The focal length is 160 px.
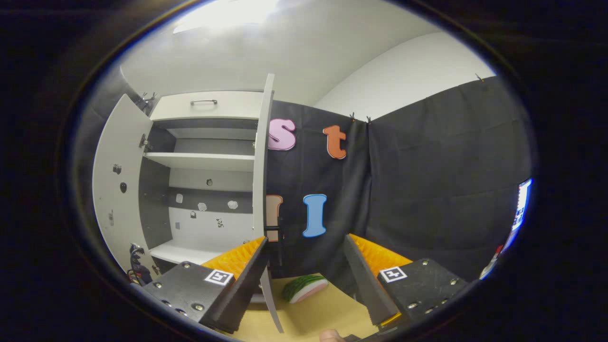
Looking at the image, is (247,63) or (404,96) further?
(247,63)

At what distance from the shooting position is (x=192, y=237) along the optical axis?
1.808 feet

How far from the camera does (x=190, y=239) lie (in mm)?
541

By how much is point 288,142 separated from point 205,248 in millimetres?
829

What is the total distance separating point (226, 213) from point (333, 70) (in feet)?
7.469

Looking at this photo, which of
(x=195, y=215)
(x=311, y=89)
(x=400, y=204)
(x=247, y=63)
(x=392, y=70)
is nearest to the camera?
(x=195, y=215)

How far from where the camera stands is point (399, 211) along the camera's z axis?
2.695 ft

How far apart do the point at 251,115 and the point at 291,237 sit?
749 mm

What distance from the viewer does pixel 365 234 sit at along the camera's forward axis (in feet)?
3.246

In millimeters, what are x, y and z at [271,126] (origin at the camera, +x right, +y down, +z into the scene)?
(-201, -328, 857)

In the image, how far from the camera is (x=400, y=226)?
0.785 m

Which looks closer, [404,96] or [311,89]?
[404,96]

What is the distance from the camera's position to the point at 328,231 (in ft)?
3.005

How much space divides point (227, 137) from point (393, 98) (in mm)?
1405

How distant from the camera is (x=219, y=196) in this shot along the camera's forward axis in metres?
0.667

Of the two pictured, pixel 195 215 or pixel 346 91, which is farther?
pixel 346 91

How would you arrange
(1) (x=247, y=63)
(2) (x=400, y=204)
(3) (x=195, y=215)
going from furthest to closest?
(1) (x=247, y=63) > (2) (x=400, y=204) > (3) (x=195, y=215)

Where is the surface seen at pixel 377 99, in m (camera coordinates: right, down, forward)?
(0.741, -0.864, 1.252)

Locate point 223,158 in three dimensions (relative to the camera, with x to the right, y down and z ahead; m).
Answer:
(-0.251, -0.054, 0.417)

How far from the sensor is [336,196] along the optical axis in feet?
3.220

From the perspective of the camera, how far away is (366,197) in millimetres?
1036

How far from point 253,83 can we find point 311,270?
266.7 centimetres

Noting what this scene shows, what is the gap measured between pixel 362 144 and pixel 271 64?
1.683 metres
